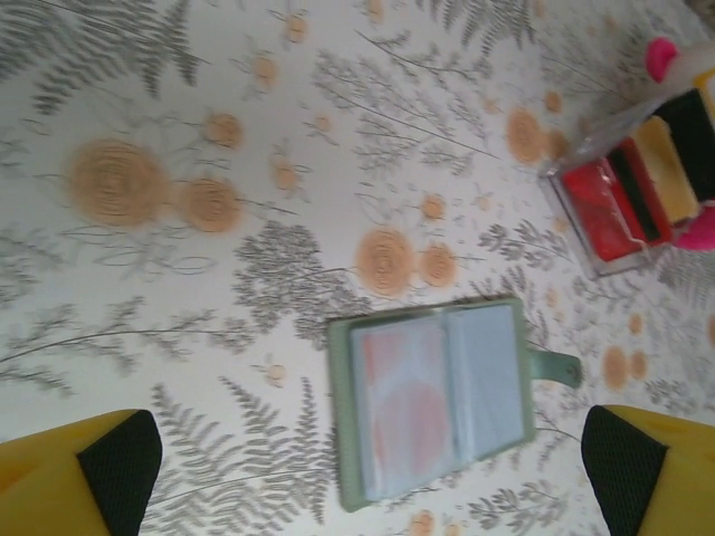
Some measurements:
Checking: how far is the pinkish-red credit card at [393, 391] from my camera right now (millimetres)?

247 millimetres

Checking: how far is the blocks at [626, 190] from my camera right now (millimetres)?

338 millimetres

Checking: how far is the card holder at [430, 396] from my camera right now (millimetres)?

260 millimetres

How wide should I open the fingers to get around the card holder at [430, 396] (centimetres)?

10.3 centimetres

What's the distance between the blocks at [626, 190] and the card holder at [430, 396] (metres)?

0.230 metres

